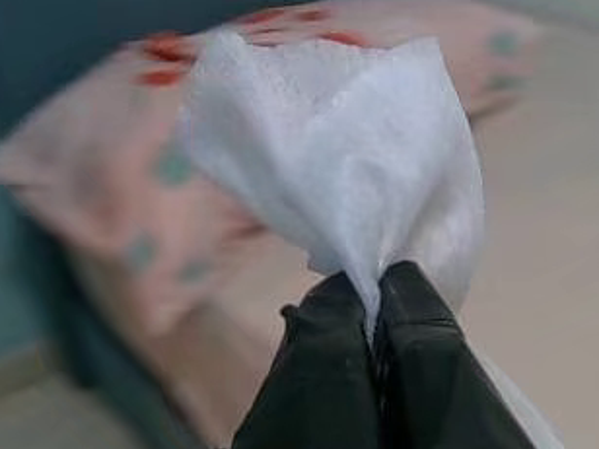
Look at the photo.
### In this picture, how far from the camera is the crumpled white tissue at [333, 150]?
A: 0.065 m B: 0.173 m C: 0.106 m
C

### In this picture, how far from the camera is the spot at pixel [177, 405]?
A: 0.832 m B: 3.900 m C: 0.384 m D: 1.801 m
A

### what's the real distance the crumpled white tissue at [333, 150] to the spot at pixel [325, 133]
0.003 m

### Which would the camera see as farther away: the spot at pixel [236, 168] or the spot at pixel [37, 158]?
A: the spot at pixel [236, 168] B: the spot at pixel [37, 158]
B

